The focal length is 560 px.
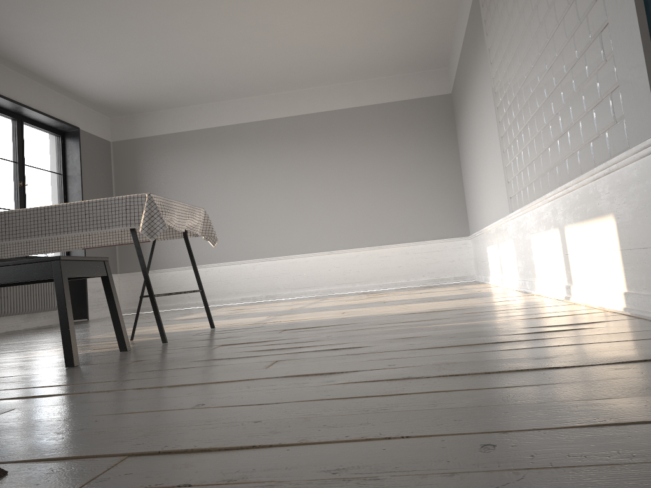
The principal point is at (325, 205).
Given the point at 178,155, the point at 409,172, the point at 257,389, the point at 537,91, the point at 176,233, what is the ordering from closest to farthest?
the point at 257,389 → the point at 537,91 → the point at 176,233 → the point at 409,172 → the point at 178,155

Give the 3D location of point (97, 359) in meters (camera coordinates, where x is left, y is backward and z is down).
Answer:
(1.00, -2.47, 0.68)

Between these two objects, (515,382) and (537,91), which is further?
(537,91)

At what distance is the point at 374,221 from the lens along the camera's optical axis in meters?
7.89

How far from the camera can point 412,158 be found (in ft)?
25.9

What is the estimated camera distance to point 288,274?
7.98 metres

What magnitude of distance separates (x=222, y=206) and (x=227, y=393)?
699cm

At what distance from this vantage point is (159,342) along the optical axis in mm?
3017

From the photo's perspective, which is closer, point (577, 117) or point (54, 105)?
point (577, 117)

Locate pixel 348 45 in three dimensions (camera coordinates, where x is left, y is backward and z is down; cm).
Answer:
(-27, -683, -195)

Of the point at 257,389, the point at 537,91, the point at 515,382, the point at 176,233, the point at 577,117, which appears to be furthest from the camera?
the point at 176,233

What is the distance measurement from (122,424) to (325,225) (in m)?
6.84

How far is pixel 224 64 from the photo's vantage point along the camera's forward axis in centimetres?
703

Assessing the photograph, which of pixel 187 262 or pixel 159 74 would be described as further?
pixel 187 262

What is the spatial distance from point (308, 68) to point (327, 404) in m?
6.69

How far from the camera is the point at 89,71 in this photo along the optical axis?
6823 millimetres

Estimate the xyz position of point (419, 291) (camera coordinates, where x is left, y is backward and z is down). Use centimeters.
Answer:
(-97, -583, 90)

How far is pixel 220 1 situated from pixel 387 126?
10.8ft

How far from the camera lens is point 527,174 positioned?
3639mm

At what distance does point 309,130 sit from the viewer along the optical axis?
817 centimetres

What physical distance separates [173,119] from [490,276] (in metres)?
5.17

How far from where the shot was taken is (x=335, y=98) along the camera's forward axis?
8.16 meters

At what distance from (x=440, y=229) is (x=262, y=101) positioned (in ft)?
10.5
